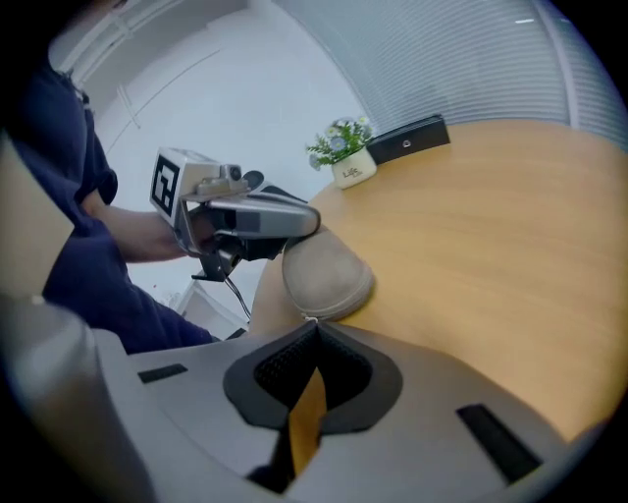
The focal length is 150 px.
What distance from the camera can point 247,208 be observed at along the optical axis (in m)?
0.12

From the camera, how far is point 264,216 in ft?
0.41

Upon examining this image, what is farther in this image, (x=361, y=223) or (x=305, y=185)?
(x=305, y=185)

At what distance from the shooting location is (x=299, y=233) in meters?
0.14

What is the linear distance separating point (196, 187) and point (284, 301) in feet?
0.58

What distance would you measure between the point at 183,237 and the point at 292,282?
0.382 ft

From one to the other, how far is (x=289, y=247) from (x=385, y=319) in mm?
114

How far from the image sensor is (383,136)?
1.349ft

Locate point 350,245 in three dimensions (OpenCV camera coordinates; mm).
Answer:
(49, -6, 208)

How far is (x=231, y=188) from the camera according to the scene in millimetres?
153

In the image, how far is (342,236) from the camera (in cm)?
23.7

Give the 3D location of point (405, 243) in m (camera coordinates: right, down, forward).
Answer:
(0.099, -0.007, 0.150)

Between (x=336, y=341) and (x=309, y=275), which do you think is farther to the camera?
(x=309, y=275)

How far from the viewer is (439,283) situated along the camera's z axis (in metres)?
0.10

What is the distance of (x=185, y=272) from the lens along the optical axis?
1063 mm

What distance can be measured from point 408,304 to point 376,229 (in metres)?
0.12

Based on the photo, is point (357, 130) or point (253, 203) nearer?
point (253, 203)
